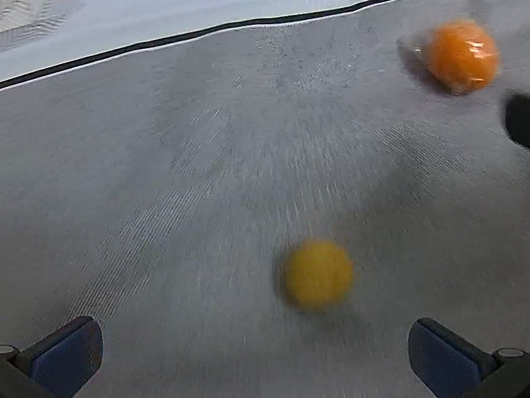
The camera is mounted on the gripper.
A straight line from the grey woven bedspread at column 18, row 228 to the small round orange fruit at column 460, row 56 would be 22.5 cm long.
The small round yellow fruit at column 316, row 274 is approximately 3.1 cm in width.
